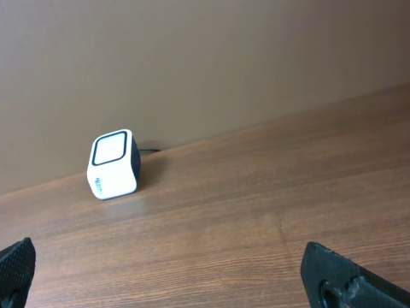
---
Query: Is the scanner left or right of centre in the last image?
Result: left
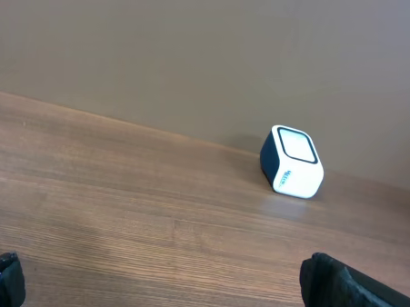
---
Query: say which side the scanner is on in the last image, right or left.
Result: right
